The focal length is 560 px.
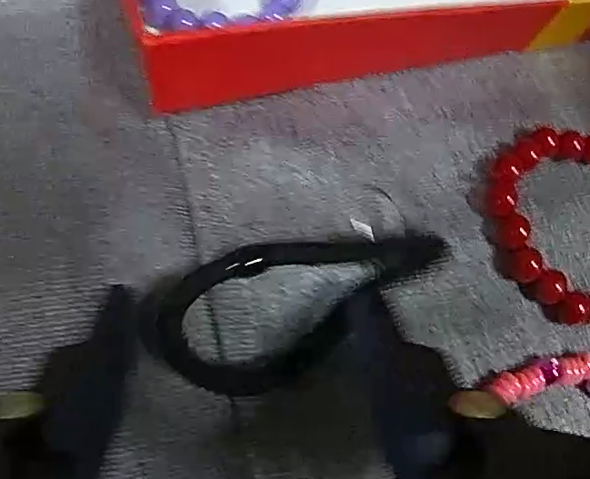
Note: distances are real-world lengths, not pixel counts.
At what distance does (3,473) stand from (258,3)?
5.65 inches

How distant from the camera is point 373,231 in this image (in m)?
0.140

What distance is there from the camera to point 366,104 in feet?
0.504

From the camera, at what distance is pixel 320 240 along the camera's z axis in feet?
0.450

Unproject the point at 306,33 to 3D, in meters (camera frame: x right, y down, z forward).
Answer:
(0.003, -0.050, 0.130)

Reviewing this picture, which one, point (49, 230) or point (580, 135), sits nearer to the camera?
point (49, 230)

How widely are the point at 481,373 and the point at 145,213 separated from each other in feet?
0.301

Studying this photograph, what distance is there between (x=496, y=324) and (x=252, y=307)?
0.201ft

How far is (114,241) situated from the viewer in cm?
13.1

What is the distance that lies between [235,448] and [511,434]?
0.062 m

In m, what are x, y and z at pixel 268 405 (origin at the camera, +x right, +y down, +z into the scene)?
(-0.005, 0.037, 0.121)

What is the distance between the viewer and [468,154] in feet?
0.496

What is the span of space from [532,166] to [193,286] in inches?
3.89

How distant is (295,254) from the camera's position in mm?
135

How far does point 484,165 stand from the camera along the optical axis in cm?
15.1

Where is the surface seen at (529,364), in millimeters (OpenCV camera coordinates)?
(59, 33, 131)

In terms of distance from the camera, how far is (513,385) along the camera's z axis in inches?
4.81

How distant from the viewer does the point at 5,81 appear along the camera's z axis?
0.476ft

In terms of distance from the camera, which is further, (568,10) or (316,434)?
(568,10)

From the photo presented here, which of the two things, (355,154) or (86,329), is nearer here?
(86,329)

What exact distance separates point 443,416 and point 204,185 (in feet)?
0.274
